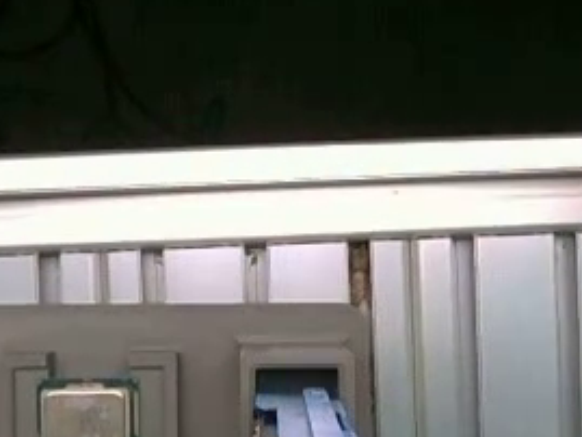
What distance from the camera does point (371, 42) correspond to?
1173 millimetres

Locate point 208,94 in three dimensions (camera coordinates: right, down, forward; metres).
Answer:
(-0.111, -0.167, 1.162)

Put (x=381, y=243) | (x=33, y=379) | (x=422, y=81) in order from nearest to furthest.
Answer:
(x=33, y=379), (x=381, y=243), (x=422, y=81)

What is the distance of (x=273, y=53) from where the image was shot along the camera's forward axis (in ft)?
3.830

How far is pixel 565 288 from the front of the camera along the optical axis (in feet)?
1.098

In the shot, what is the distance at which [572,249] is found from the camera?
335 millimetres

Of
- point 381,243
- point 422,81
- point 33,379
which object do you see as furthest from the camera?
point 422,81

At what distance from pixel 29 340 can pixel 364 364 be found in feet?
0.418

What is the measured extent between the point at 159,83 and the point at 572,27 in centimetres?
56.7

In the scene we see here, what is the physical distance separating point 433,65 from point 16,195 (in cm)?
92.1

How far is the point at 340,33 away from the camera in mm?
1172

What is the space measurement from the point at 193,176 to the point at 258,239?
35mm

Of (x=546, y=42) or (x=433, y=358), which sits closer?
(x=433, y=358)

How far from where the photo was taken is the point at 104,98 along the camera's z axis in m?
1.157

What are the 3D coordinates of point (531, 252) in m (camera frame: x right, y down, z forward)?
(0.093, 0.013, 0.334)

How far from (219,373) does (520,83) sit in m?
0.956

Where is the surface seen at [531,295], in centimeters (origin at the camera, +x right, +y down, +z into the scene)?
(9.3, 3.0, 33.3)

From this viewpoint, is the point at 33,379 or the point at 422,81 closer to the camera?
the point at 33,379

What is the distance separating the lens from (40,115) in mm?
1154

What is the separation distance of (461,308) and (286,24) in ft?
2.918

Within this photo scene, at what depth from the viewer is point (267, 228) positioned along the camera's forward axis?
0.331 metres

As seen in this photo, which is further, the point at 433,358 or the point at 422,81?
the point at 422,81

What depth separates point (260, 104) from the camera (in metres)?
1.164
